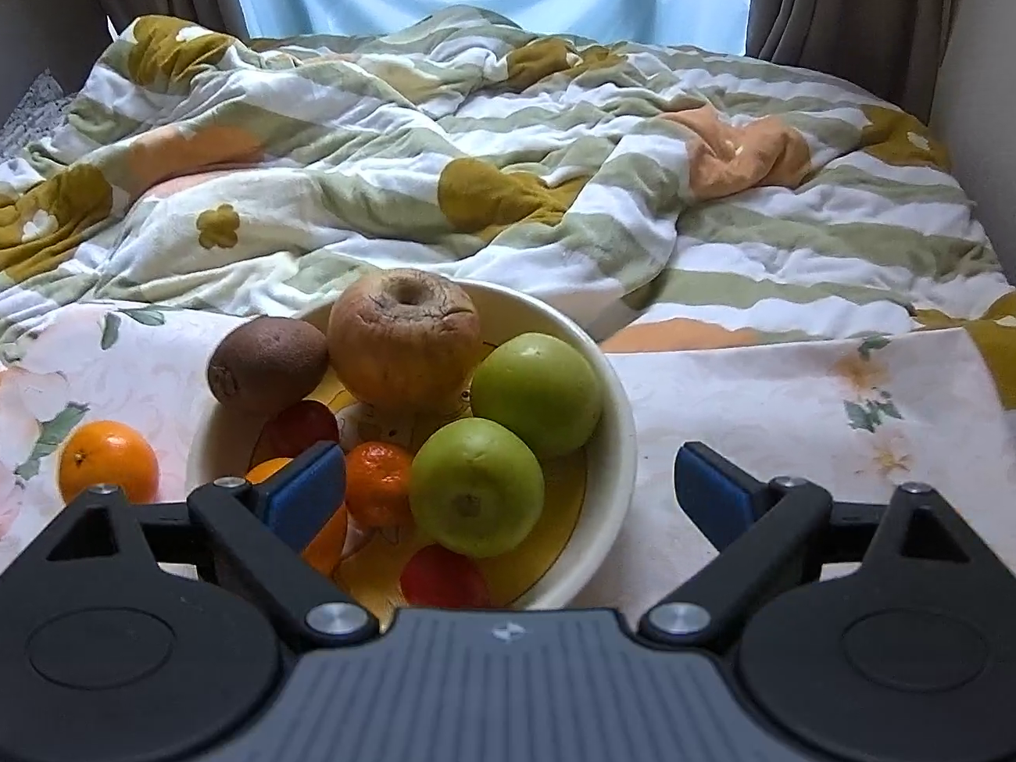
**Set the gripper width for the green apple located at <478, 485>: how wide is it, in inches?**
2.0

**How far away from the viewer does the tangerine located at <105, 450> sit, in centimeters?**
22.5

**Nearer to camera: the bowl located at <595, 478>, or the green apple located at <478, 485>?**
green apple

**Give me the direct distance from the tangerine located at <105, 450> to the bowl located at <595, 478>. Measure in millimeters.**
230

